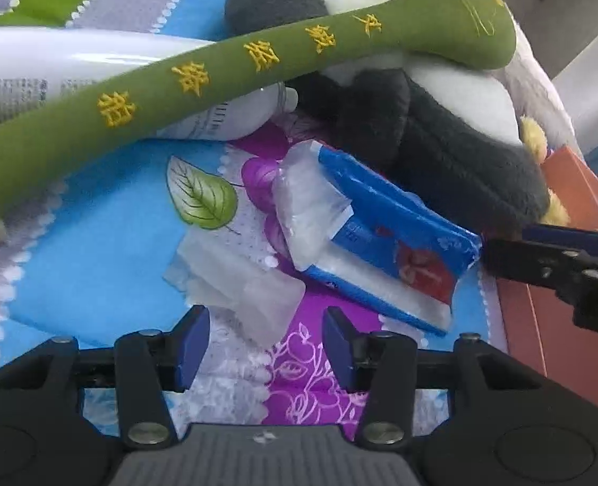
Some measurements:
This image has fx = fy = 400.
**Estimate the camera's range to the white bottle at (18, 75). Write null for anything that's not in the picture.**
It's about 133 millimeters away.

**Locate the blue tissue pack and estimate the distance from the camera (millimetres). Write null for anything that's not in the picture.**
(390, 250), 232 millimeters

**If I'm looking through this camera, how far away is the spot at (452, 172)?**
Maybe 250 millimeters.

**Find the grey-and-white penguin plush. Give the pixel, then the depth in millimetres. Write null for anything that's not in the picture.**
(453, 128), 246 millimeters

**how far between the spot at (564, 321) and the spot at (247, 186)**
About 257 millimeters.

